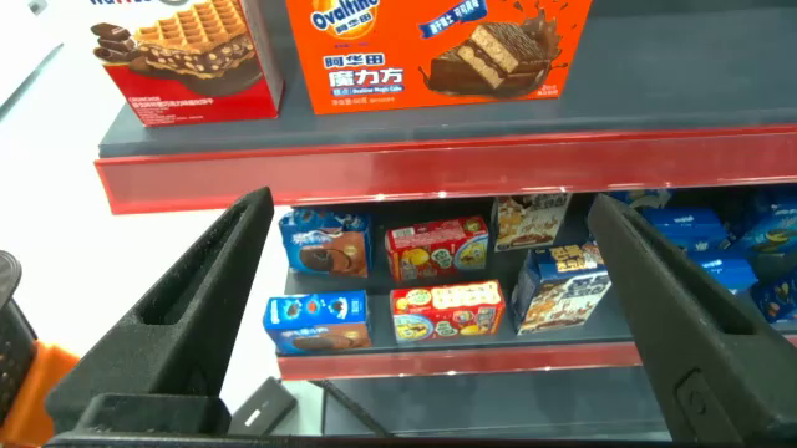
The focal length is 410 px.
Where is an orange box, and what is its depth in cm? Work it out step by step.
Pixel: (396, 55)
Edges: (300, 57), (572, 57)
Size in the image = 572 - 300 = 272 px
Real size ~ 16.5 cm
Depth = focal length * real size / size in the image = 410 * 16.5 / 272 = 24.9 cm
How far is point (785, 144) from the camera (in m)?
0.271
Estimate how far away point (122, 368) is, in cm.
6.8
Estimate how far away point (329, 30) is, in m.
0.229
